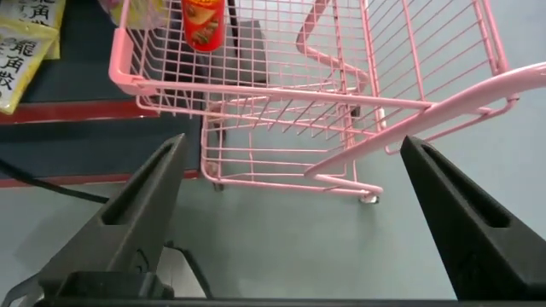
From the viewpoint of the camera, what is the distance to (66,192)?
95.7 cm

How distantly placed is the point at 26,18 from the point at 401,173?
1135mm

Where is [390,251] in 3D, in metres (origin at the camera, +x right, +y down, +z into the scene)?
(0.414, 0.335, 0.969)

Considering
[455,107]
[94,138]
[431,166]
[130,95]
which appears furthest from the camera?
[94,138]

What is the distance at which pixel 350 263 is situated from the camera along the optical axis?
95.7cm

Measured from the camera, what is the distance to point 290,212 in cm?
99.2

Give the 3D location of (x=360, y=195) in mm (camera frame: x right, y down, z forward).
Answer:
(315, 146, 983)

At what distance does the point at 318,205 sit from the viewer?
39.43 inches

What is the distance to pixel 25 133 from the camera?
925 mm

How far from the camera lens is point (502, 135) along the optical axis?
1.163 metres

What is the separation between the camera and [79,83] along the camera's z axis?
55.8cm

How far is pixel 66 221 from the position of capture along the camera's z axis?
3.126 feet

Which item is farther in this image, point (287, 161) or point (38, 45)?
point (287, 161)

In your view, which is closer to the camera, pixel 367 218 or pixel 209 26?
pixel 209 26

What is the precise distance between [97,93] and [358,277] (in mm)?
921

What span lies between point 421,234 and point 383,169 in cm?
26.2

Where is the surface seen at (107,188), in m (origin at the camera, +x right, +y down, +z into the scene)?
(-0.564, 0.121, 0.978)

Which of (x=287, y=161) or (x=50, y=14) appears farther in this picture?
(x=287, y=161)

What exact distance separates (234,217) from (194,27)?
0.690m

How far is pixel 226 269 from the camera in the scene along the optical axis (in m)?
0.944

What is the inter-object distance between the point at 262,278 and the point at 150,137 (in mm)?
598

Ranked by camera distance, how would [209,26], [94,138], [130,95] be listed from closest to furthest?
[209,26] < [130,95] < [94,138]

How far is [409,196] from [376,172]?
0.477ft
